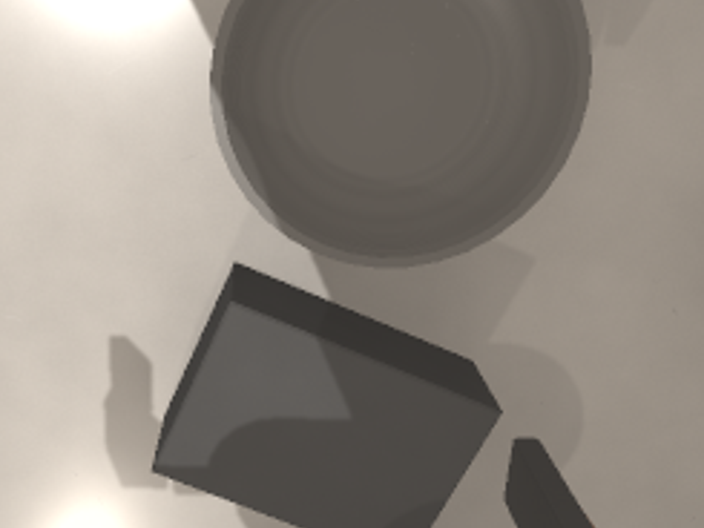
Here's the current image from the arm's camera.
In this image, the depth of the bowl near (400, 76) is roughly 7.9 in.
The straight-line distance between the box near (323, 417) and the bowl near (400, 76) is 3.7 in.
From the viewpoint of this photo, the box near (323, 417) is 8.0 in away.
